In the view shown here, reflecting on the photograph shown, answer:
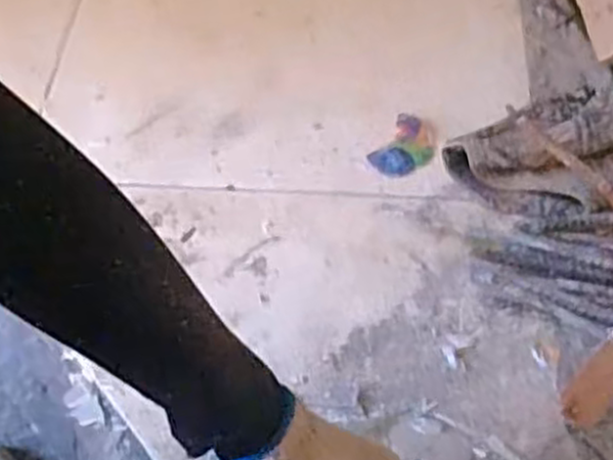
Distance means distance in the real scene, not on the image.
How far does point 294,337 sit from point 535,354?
0.669 ft

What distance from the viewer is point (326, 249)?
0.714 metres

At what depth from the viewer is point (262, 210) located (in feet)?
2.459

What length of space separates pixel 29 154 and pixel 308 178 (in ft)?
1.424

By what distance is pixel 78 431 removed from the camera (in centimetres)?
62.9

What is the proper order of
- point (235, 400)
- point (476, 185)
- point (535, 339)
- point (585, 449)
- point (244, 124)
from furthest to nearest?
point (244, 124) > point (476, 185) > point (535, 339) > point (585, 449) > point (235, 400)

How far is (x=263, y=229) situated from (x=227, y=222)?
35 millimetres

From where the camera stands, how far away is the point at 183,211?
753 mm

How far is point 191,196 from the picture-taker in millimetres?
763

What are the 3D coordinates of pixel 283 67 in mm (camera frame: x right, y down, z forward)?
(-24, -178, 871)

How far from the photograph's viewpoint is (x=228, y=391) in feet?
1.431

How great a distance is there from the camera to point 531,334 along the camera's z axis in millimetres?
651

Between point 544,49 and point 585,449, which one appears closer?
point 585,449

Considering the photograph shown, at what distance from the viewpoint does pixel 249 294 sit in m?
0.692

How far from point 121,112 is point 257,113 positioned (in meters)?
0.150

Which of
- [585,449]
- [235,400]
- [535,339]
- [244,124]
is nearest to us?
[235,400]

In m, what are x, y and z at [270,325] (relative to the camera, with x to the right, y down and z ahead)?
(-0.030, 0.082, 0.669)

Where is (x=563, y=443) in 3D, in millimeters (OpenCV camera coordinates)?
(202, 168, 591)

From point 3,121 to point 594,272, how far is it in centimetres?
51.0

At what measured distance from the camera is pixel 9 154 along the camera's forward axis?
345 millimetres

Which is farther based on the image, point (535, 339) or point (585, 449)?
point (535, 339)

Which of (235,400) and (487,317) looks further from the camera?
(487,317)
